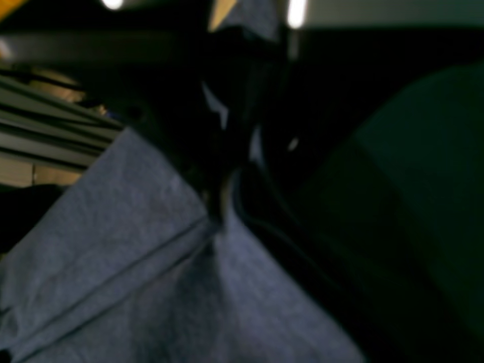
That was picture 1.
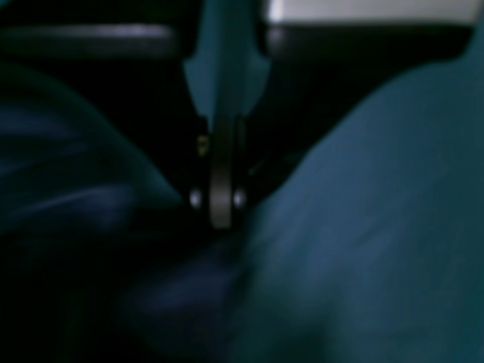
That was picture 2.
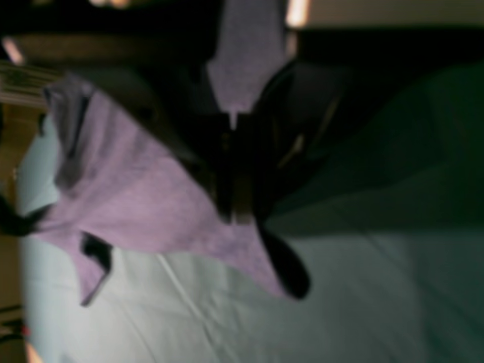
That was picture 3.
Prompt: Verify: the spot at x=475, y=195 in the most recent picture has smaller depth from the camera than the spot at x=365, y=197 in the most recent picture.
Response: yes

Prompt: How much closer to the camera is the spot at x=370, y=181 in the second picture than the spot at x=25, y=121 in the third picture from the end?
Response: 142 millimeters

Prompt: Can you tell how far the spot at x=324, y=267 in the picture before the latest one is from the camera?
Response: 114 millimeters

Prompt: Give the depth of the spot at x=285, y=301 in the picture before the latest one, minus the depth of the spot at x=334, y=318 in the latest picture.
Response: -44 millimeters

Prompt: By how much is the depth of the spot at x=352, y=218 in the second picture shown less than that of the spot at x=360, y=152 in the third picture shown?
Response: 23 millimeters

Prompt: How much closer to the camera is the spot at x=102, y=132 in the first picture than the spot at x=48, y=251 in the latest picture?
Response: 358 millimeters

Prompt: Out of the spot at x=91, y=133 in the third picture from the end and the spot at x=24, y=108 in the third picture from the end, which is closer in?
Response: the spot at x=24, y=108 in the third picture from the end

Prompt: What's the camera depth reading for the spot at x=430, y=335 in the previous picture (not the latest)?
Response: 115 millimeters

